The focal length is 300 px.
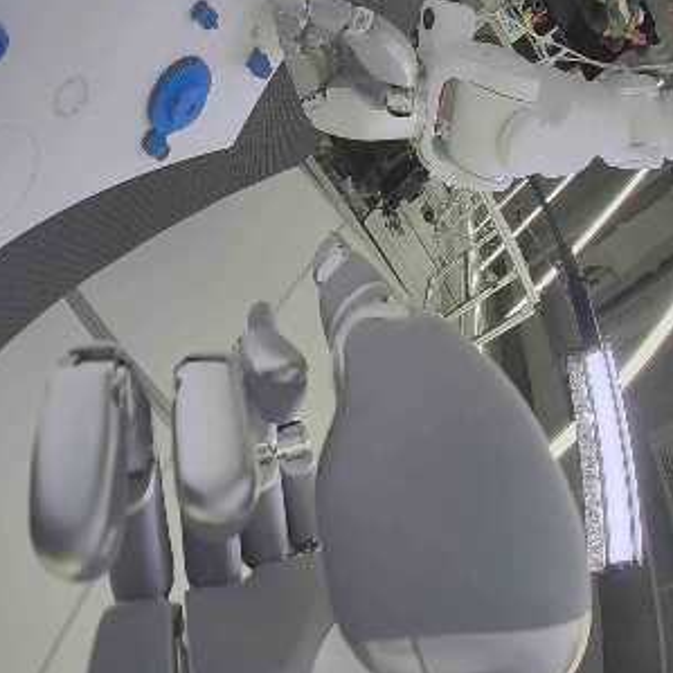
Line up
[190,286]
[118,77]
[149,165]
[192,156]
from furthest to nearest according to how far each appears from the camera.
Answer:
[190,286], [192,156], [149,165], [118,77]

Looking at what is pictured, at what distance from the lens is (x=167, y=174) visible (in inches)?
12.60

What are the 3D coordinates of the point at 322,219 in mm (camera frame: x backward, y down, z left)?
(-1575, -496, 71)

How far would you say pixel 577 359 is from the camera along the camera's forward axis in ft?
1.791

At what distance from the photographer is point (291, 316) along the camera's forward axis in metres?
1.466

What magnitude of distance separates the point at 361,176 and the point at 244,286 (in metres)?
1.143

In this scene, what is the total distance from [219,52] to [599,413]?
0.777 metres

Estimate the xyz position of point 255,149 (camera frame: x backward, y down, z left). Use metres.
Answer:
(-0.487, -0.262, 0.140)

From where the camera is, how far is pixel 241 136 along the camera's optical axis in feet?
1.332

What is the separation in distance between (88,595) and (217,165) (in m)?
1.143

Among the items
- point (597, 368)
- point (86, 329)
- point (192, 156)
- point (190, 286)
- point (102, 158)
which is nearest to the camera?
point (102, 158)

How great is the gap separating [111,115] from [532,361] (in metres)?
3.189

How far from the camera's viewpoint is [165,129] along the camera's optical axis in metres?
0.226

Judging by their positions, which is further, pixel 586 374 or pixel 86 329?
pixel 86 329

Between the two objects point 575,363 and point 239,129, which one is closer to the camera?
point 239,129

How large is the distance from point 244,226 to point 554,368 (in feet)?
9.056

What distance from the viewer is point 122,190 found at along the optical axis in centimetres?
26.2

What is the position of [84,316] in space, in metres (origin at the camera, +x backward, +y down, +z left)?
(-0.803, -0.072, 0.826)

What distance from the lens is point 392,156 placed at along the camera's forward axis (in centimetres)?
193.9

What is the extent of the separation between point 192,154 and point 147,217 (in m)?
0.091

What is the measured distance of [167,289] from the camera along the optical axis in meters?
1.052

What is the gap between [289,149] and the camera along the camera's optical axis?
621mm

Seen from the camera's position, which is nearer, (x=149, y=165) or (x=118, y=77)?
(x=118, y=77)
